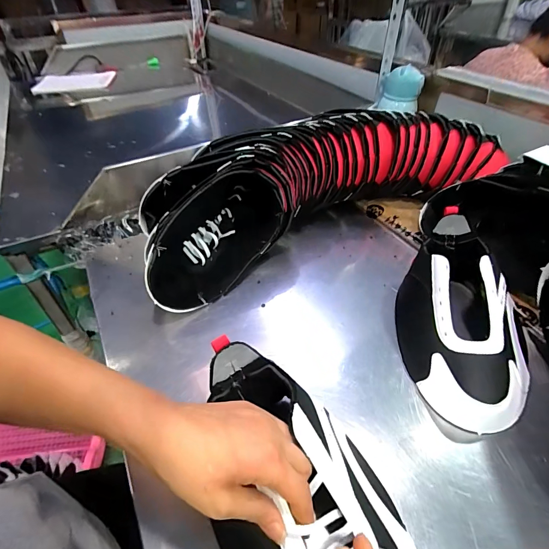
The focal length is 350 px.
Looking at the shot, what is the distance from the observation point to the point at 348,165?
584 millimetres

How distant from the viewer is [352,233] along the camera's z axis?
2.038 ft

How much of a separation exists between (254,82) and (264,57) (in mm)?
116

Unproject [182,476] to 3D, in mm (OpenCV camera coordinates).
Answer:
(-59, 129, 221)

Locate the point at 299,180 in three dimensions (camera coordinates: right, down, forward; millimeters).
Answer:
(42, -155, 571)

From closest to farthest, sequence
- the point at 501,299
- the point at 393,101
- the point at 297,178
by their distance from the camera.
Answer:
the point at 501,299, the point at 297,178, the point at 393,101

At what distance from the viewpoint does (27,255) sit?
631mm

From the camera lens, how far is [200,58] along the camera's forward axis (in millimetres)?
1692

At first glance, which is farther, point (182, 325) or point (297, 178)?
point (297, 178)

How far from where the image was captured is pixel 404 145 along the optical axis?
581 millimetres

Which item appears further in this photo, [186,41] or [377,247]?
[186,41]

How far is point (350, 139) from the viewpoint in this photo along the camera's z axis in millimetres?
574

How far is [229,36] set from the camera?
147.2 centimetres

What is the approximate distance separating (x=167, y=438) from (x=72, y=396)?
7.6 cm

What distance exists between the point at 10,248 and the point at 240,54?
1304 millimetres

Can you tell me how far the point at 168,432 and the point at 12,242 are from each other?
55.4 centimetres

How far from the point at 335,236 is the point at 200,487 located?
0.467 m

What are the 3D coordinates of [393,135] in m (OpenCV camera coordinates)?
(0.201, -0.235, 0.585)

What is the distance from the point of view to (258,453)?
23.2 centimetres

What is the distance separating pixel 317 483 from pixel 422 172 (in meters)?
0.511

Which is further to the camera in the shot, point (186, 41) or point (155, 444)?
point (186, 41)

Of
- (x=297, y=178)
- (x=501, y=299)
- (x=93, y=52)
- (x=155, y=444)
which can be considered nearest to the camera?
(x=155, y=444)

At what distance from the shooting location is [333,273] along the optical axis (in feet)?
1.750
